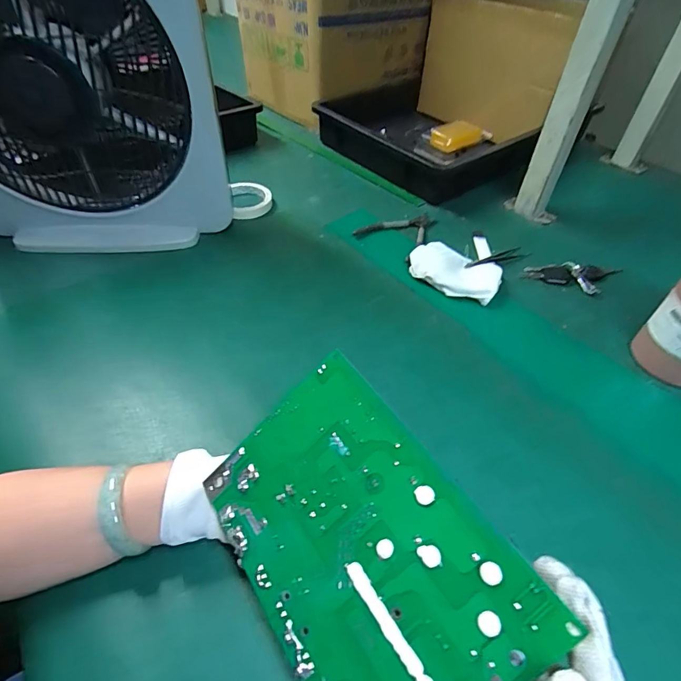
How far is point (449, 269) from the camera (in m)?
0.591
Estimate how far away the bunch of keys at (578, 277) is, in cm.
61.5
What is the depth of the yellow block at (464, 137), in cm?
92.8
